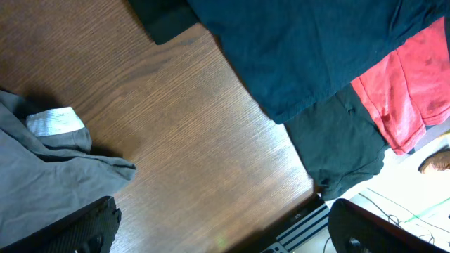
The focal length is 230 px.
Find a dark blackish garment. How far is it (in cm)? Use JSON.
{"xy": [339, 143], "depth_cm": 34.0}
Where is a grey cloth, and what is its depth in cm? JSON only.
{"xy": [55, 178], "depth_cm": 25.5}
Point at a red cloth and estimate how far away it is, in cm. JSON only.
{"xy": [402, 88], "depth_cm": 31.5}
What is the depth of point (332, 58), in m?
0.269
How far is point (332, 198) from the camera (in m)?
0.383
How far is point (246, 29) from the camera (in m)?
0.247
